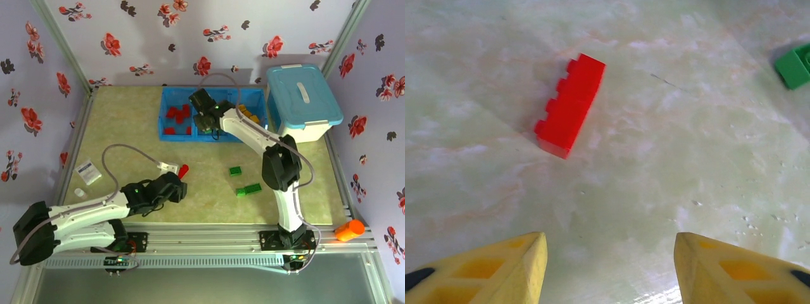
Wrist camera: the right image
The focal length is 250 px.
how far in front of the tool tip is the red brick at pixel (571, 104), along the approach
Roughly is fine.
8 centimetres.

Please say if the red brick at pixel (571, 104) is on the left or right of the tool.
Going by the photo, left.

